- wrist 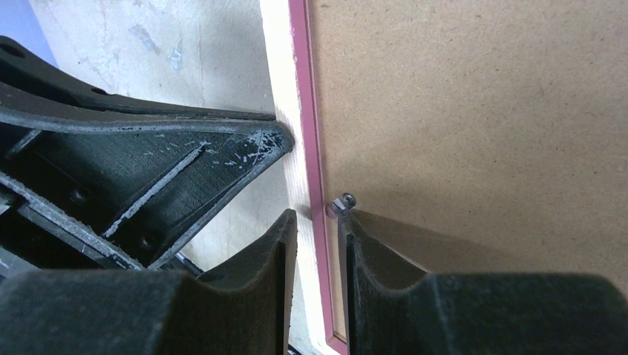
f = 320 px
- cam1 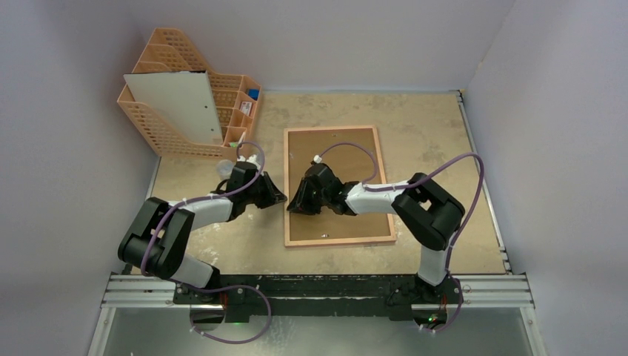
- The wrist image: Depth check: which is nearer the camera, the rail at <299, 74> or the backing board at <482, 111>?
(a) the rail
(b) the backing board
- (b)
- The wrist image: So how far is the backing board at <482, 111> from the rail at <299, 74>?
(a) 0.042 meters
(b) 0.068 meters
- (b)
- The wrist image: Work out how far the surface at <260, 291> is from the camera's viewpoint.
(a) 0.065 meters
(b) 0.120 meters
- (a)
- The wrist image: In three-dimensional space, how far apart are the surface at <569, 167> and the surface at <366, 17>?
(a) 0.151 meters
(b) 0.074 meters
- (b)
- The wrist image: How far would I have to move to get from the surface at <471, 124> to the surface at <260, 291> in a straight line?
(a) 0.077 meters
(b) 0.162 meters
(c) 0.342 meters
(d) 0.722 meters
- (a)
